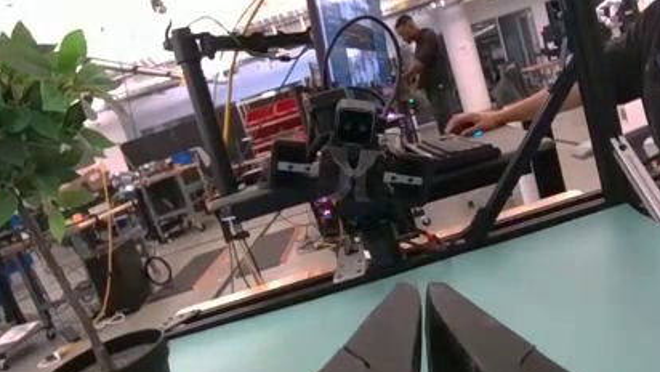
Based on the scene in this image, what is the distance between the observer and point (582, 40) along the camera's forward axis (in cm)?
69.9

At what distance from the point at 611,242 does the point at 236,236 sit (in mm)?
898

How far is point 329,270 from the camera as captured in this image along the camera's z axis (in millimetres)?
862

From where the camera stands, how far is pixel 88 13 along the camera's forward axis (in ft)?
14.76

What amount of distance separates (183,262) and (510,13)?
4.03m

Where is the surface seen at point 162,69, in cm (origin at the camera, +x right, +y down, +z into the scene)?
(-143.7, -99.8, 468.2)

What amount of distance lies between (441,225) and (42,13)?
454.0cm

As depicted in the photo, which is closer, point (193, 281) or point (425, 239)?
point (425, 239)

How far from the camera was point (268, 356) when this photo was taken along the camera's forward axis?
2.092ft

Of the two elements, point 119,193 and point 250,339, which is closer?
point 250,339

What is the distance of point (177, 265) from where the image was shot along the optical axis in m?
5.50

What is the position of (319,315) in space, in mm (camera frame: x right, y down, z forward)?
(-13, 178, 710)

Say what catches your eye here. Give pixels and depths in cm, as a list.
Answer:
- table (563, 313): 49.8 cm

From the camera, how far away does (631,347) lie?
1.342 feet

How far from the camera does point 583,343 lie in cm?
43.5

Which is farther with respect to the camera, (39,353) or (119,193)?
(119,193)

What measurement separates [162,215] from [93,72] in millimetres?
5262

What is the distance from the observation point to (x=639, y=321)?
1.436ft
